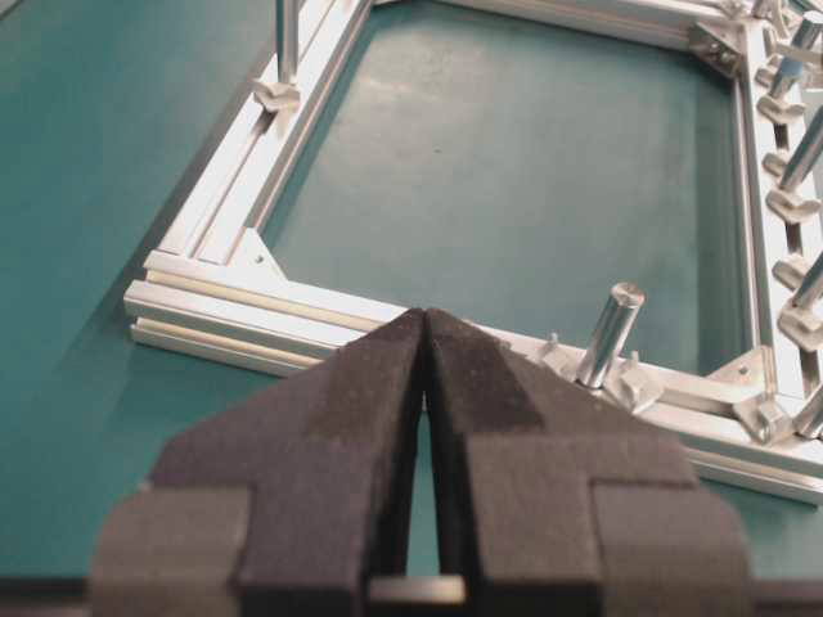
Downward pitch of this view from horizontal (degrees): 49
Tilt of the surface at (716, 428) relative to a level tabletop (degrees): 12
